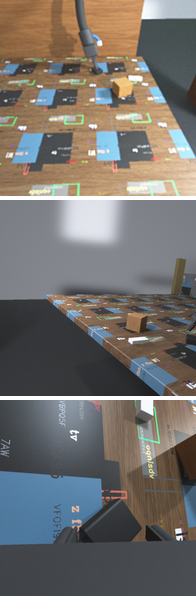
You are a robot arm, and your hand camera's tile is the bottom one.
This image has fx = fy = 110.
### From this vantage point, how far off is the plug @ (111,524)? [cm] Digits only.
10.1

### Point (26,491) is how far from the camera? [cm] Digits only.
10.1

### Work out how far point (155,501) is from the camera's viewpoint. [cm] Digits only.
15.2

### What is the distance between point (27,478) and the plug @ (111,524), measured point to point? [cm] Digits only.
8.6

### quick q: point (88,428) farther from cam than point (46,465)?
Yes

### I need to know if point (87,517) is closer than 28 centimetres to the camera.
Yes

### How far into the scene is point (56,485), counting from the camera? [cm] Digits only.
11.0

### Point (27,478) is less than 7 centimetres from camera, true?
No

